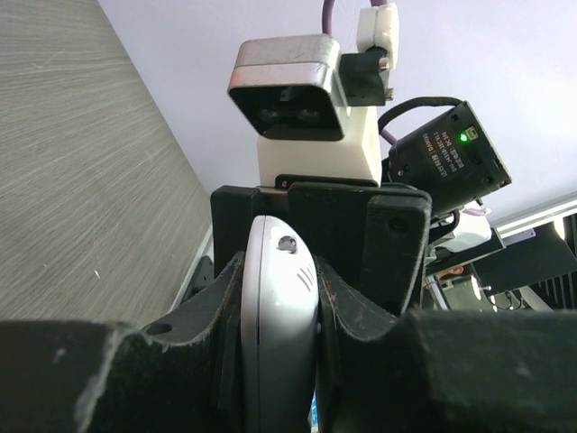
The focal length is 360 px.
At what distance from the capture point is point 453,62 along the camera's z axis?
2.023 ft

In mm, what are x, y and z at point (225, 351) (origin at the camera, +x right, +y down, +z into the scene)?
(-14, 29, 77)

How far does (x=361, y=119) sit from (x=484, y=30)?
1.974ft

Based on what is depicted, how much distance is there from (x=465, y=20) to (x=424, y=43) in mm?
73

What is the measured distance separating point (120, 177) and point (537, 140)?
2.433ft

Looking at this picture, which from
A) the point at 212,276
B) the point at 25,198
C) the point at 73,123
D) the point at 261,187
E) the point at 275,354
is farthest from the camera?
the point at 212,276

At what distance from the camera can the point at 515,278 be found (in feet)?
2.832

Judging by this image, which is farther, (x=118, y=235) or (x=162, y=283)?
(x=162, y=283)

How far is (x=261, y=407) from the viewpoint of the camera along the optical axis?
0.081m

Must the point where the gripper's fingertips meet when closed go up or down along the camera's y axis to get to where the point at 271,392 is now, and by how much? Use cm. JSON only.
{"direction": "down", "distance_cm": 2.2}

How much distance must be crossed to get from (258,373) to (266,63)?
0.107m

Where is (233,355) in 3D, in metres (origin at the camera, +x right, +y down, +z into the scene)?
(-0.013, 0.031, 0.079)

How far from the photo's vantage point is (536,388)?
0.098ft

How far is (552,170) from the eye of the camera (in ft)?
2.336

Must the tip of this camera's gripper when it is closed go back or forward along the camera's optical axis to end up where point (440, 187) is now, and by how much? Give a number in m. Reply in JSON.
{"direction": "forward", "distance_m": 0.053}

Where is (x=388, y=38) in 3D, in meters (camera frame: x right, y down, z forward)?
(0.039, -0.071, 0.138)

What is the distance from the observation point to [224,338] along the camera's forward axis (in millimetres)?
78

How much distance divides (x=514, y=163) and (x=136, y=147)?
0.699 m

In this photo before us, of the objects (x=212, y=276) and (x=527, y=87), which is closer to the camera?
(x=212, y=276)

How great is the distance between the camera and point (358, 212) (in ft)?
0.495

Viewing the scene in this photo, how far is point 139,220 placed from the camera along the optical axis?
0.428 metres

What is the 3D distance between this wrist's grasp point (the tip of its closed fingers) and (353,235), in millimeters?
33

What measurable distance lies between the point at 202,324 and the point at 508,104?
750mm

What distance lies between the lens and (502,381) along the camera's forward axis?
3.0 cm

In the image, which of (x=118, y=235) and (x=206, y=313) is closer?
(x=206, y=313)

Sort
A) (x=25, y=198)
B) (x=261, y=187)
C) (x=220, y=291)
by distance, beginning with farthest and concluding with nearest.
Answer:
(x=25, y=198), (x=261, y=187), (x=220, y=291)

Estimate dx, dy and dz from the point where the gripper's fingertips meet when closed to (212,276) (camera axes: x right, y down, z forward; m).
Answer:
(-0.114, 0.070, 0.388)
